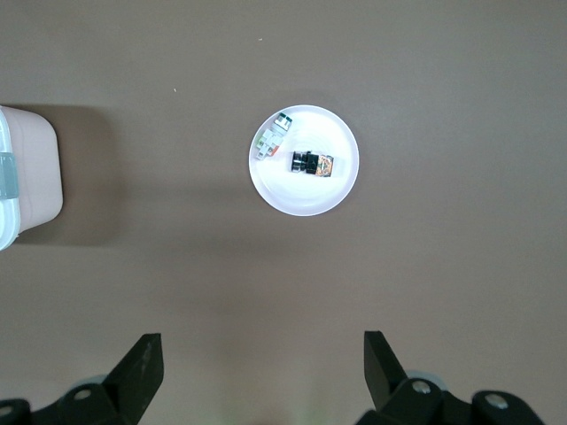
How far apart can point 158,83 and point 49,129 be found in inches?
8.05

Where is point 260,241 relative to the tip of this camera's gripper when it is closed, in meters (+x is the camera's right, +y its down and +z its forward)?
(-0.035, -0.010, 0.457)

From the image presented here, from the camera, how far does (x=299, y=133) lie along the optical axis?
0.578m

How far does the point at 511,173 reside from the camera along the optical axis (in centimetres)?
56.5

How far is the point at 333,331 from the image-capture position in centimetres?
64.1

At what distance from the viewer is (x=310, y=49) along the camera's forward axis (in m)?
0.555

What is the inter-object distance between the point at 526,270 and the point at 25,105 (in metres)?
0.934

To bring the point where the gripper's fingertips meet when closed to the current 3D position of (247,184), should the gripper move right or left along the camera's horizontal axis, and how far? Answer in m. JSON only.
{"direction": "left", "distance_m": 0.056}

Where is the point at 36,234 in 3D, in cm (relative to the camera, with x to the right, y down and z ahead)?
(-47.8, 3.9, 65.2)

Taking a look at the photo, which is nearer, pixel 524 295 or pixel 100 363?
pixel 524 295

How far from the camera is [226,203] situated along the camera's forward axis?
24.12 inches

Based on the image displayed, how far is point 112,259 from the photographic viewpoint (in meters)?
0.649

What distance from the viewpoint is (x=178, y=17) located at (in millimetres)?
561

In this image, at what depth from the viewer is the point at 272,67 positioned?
1.853 ft

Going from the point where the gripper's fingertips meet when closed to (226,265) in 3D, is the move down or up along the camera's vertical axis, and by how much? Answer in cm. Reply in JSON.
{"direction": "down", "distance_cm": 3.5}

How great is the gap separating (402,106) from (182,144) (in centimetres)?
37.9

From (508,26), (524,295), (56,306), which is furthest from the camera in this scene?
(56,306)

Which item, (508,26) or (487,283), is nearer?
(508,26)

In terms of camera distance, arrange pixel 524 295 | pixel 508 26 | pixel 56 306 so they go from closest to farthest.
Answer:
pixel 508 26 < pixel 524 295 < pixel 56 306

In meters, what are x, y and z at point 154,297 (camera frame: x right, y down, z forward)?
(-0.252, 0.160, 0.657)

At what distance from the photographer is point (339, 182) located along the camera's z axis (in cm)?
58.3

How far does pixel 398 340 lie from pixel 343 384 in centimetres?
13.9

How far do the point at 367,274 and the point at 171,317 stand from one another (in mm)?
382

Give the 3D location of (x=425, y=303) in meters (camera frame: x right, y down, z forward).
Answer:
(0.253, 0.162, 0.617)

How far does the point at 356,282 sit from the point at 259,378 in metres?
0.275

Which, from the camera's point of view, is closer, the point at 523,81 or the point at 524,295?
the point at 523,81

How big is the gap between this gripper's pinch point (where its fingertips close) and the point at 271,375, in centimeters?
56.7
